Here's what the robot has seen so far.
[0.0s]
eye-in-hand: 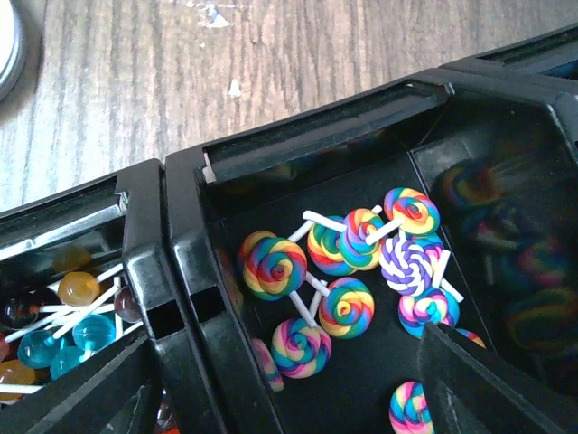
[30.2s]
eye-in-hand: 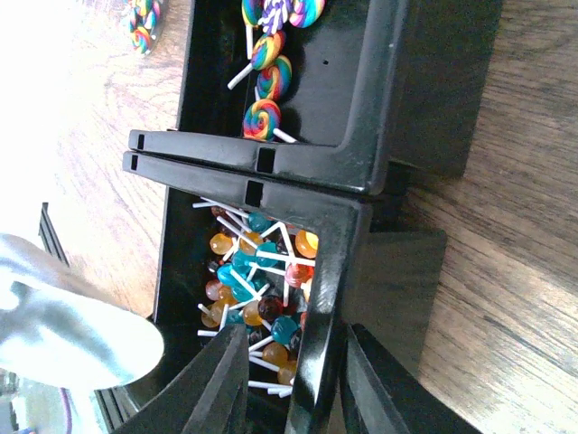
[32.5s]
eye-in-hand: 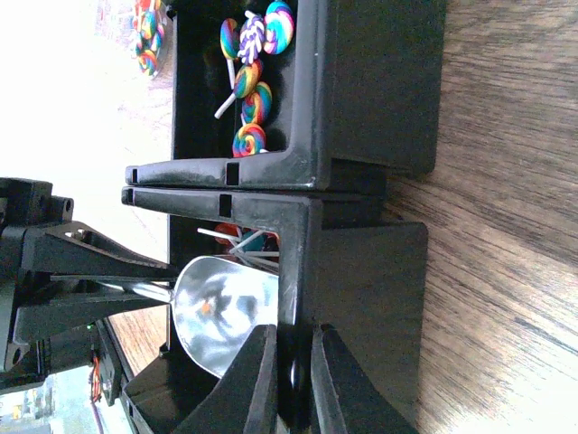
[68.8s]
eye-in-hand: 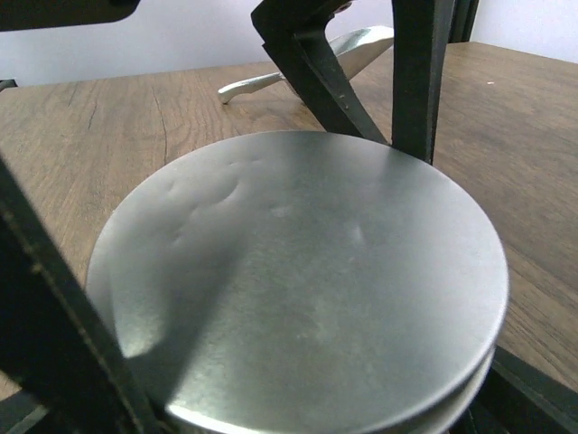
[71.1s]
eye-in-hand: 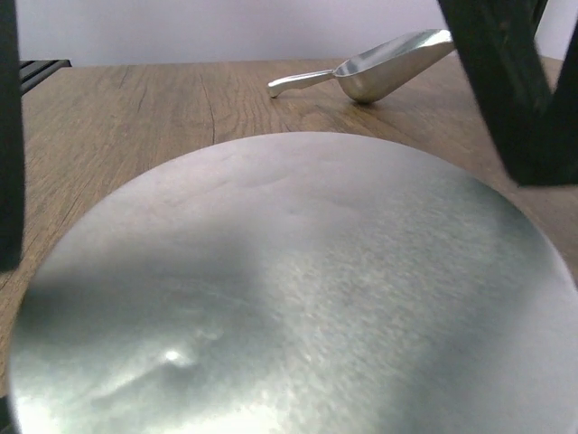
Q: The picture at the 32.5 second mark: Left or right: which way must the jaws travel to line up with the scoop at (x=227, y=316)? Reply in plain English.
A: Compared with the jaws, the scoop at (x=227, y=316) is off to the left.
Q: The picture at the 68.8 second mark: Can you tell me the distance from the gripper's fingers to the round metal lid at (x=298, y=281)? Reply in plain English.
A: The distance separating the round metal lid at (x=298, y=281) from the fingertips is 40 millimetres.
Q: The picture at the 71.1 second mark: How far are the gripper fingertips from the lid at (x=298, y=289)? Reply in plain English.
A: The separation between the fingertips and the lid at (x=298, y=289) measures 49 millimetres.
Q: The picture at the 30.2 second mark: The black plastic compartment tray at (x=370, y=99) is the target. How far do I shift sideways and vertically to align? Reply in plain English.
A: Along its own axes, the gripper should go toward the black plastic compartment tray at (x=370, y=99) by 17 millimetres right and 62 millimetres up.
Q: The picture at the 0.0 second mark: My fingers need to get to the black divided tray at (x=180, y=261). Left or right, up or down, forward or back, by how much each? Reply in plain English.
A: In the end effector's own frame, reaching the black divided tray at (x=180, y=261) takes a move of 26 millimetres left, 27 millimetres up and 2 millimetres back.
